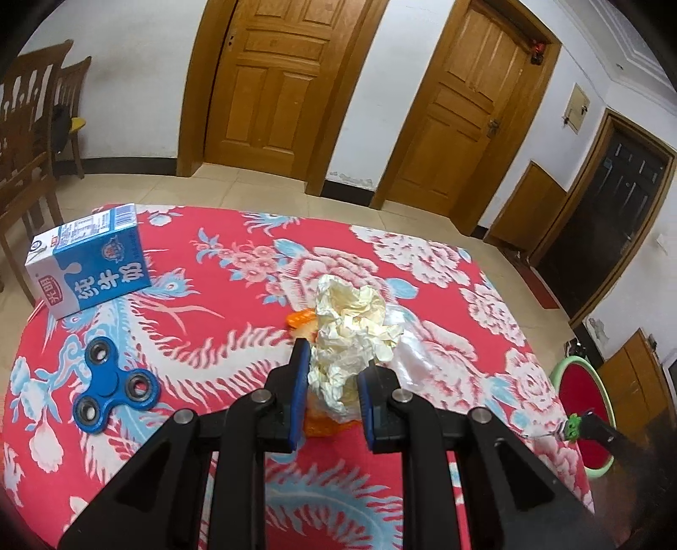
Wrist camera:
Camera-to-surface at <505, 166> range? 156.8 centimetres
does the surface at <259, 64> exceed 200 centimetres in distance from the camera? No
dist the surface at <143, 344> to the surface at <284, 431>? 15.0 centimetres
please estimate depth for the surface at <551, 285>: 200.2 centimetres
